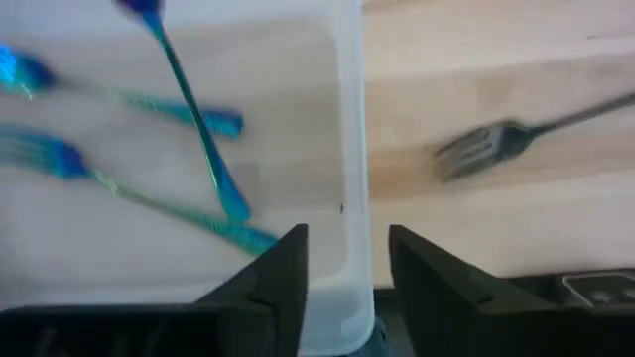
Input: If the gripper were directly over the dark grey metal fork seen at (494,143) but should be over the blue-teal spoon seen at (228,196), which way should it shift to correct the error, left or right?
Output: Left
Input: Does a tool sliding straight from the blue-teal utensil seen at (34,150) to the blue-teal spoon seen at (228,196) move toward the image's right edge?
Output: Yes
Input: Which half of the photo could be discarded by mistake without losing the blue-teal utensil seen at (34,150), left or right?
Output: Right
